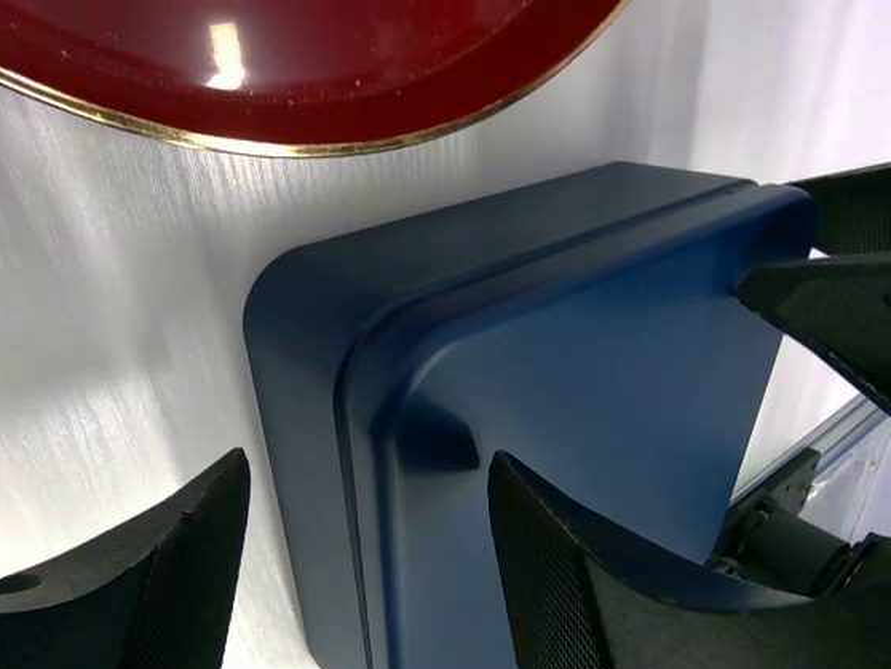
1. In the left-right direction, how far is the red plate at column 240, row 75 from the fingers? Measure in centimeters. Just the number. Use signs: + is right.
-3.0
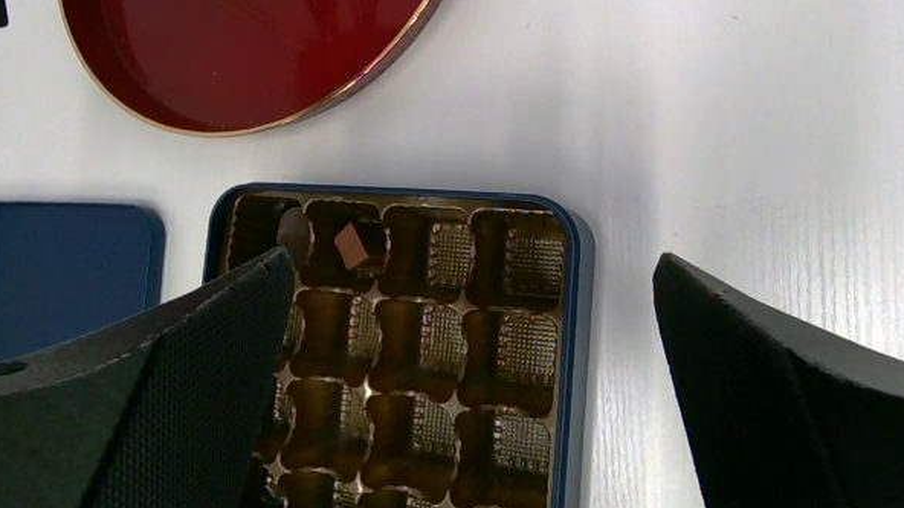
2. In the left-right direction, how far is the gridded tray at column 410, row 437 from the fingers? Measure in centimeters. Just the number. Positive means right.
-3.4
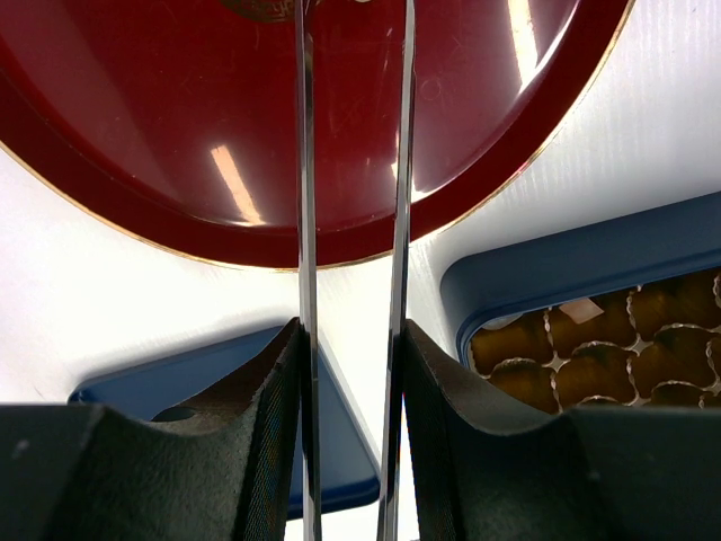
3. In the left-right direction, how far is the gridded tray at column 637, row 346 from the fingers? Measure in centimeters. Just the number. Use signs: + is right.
+14.7
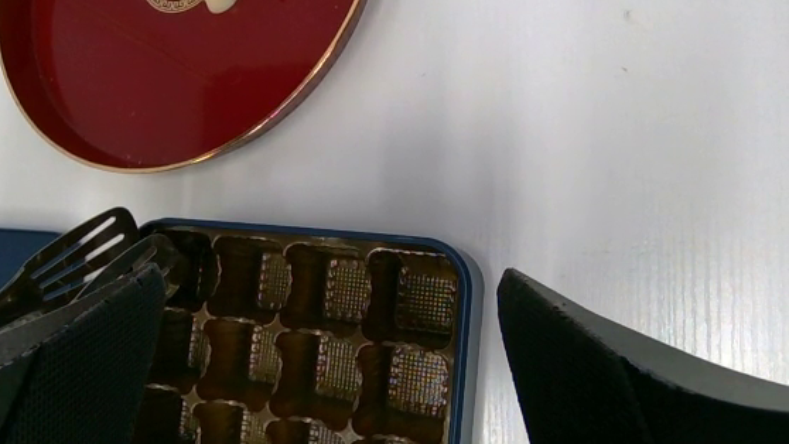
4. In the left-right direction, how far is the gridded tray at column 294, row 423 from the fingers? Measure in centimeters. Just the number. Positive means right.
-2.0
